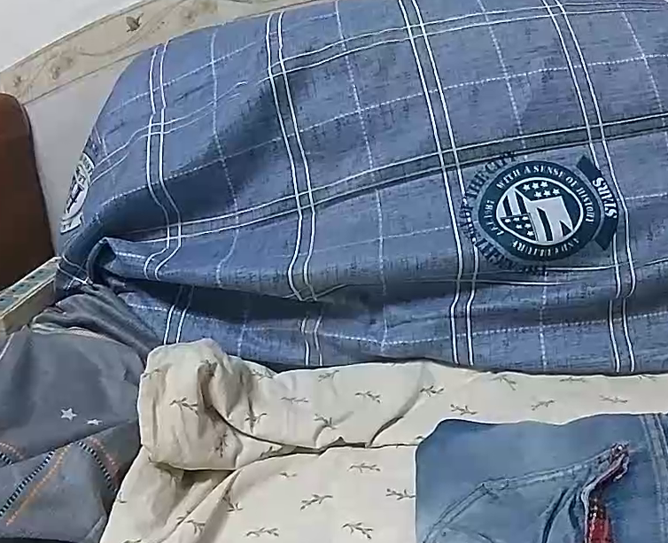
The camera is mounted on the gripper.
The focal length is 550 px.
From the look of it, pixel <339, 217> is 568 mm from the camera.
From the look of it, pixel <128, 47> is 881 mm from the camera.
From the look of it, pixel <73, 496> is 357 mm from the camera.
